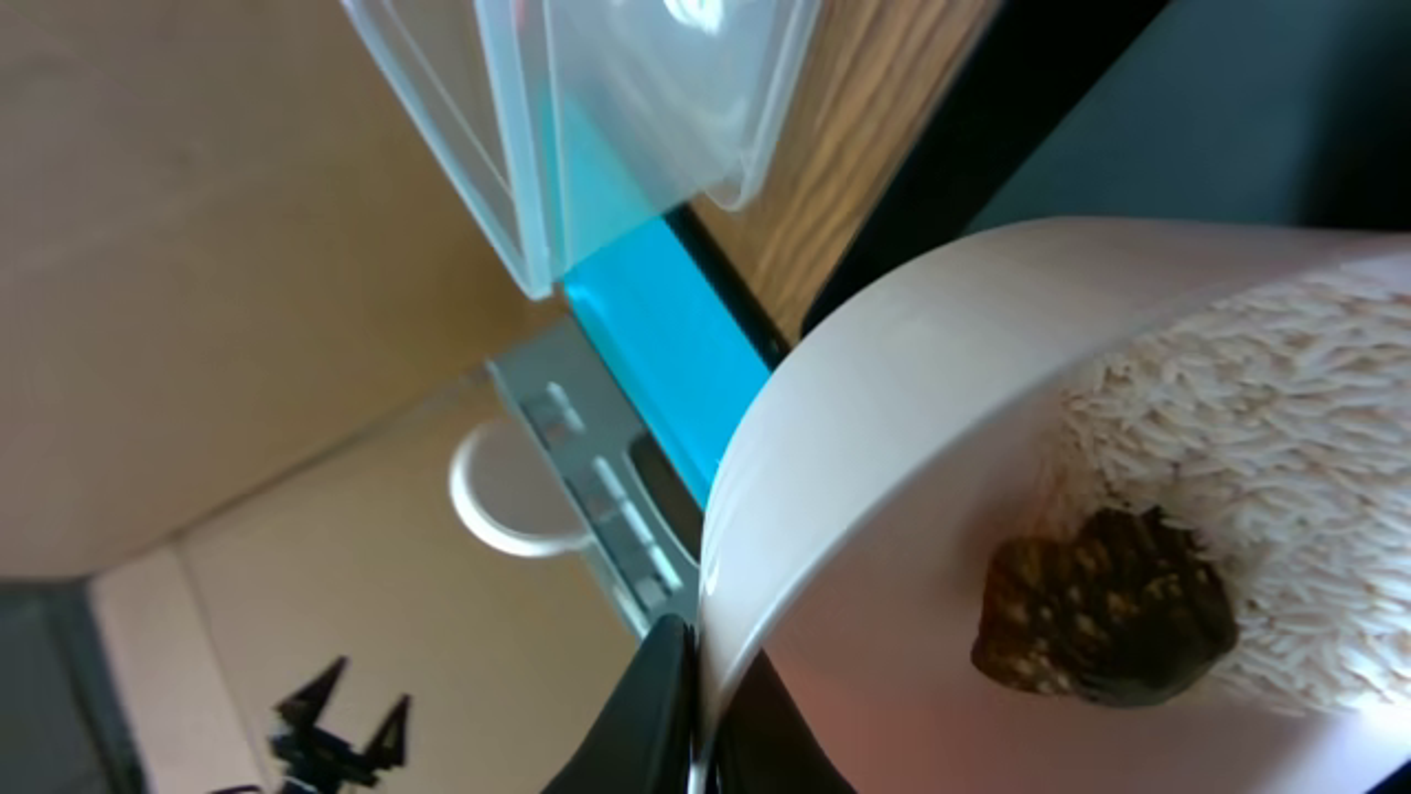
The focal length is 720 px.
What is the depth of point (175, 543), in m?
1.044
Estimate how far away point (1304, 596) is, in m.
0.118
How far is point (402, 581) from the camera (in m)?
1.080
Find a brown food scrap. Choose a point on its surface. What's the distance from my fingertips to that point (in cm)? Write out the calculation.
Where the fingertips would meet: pixel (697, 657), depth ≈ 9.5 cm
Brown food scrap: pixel (1103, 609), depth ≈ 12.7 cm
Forward = object depth - fingertip depth = 12.7 - 9.5 = 3.2 cm
Right of the fingertips ≈ 7.3 cm
Down from the fingertips ≈ 0.4 cm
Distance = √(forward² + right² + down²) = √(3.2² + 7.3² + 0.4²) = 8.0 cm
